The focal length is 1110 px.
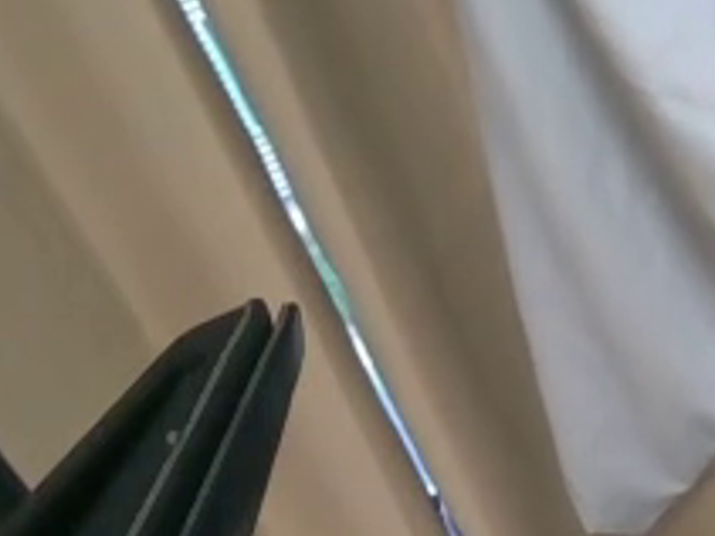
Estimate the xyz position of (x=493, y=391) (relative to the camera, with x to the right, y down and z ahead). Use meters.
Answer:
(0.092, 0.084, 0.760)

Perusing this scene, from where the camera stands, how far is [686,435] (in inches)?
25.25

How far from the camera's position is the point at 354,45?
63.1 cm

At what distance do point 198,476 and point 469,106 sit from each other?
542 millimetres

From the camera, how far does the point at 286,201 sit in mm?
662

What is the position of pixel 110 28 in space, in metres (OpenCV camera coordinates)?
(-0.117, -0.117, 0.608)

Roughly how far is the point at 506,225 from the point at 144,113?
0.20m

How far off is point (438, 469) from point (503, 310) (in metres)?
0.13

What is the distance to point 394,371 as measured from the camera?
28.52 inches

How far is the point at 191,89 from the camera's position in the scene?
0.61m

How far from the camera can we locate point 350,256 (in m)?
0.68

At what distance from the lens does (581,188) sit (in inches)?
20.59

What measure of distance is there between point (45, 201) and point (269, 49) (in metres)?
0.18

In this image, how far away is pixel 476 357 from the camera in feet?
2.44

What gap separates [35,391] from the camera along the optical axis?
2.363 feet

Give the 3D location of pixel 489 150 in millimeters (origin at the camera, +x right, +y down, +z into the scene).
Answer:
(66, -58, 560)

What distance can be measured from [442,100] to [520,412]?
9.47 inches

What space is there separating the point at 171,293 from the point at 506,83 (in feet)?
0.96
